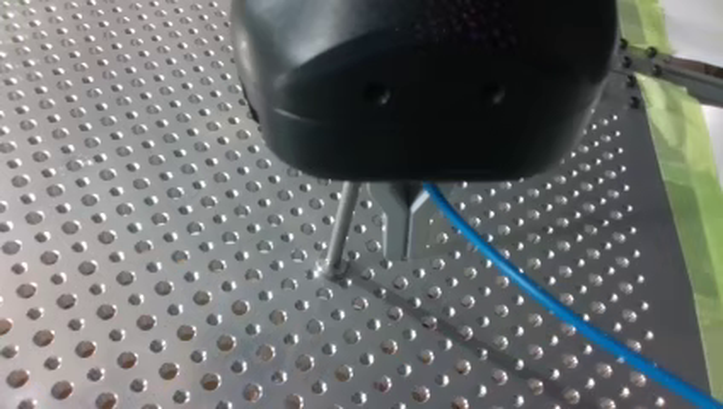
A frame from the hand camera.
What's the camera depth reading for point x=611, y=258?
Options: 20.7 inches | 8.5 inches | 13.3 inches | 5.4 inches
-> 13.3 inches
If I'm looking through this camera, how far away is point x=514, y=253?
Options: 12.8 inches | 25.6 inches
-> 12.8 inches
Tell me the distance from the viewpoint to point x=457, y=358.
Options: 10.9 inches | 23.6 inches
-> 10.9 inches
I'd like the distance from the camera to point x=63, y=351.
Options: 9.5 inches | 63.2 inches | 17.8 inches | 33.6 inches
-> 9.5 inches
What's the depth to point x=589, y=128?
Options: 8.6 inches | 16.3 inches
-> 16.3 inches
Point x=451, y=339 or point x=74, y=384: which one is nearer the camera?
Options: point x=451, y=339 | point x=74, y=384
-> point x=74, y=384
